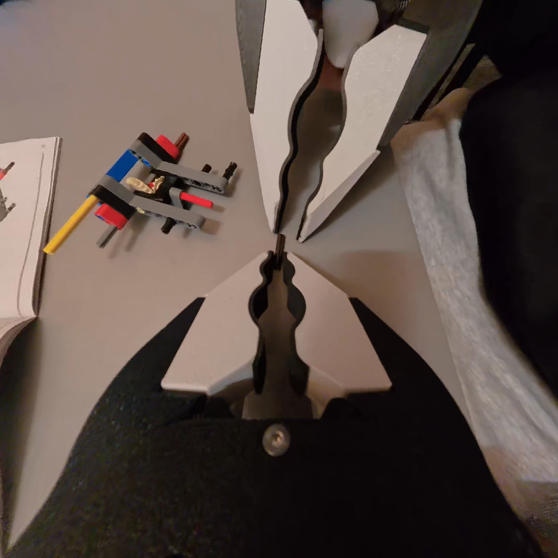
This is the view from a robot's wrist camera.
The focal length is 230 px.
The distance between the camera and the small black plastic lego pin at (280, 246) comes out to 155 mm.
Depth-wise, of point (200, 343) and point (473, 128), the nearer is point (200, 343).
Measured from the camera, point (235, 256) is 155 mm away.
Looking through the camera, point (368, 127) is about 108 mm away.
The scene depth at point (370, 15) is 100 mm.
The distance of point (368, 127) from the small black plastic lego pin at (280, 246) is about 79 mm.
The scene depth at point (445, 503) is 42 mm.
